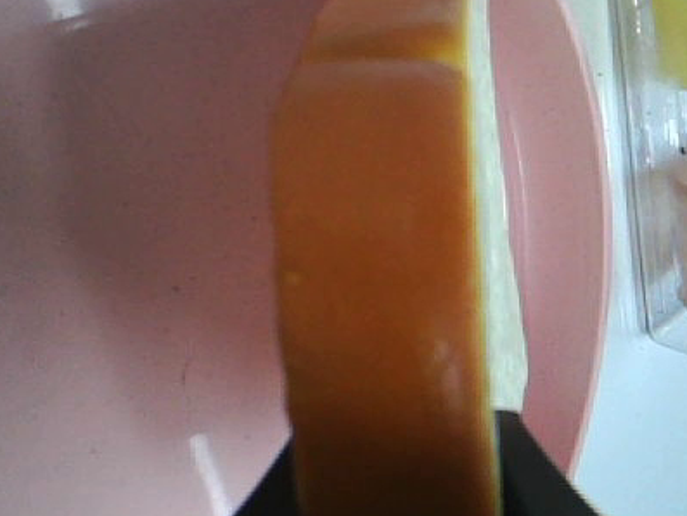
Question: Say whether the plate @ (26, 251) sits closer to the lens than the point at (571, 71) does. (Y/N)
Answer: Y.

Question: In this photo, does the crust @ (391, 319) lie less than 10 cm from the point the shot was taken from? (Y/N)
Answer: Y.

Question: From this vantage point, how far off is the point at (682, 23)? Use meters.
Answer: 0.25 m.

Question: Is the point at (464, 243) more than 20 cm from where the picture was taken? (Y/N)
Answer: N.

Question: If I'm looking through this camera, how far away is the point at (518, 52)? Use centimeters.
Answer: 20 cm.

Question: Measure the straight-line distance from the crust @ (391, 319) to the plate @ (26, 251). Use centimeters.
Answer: 9 cm.

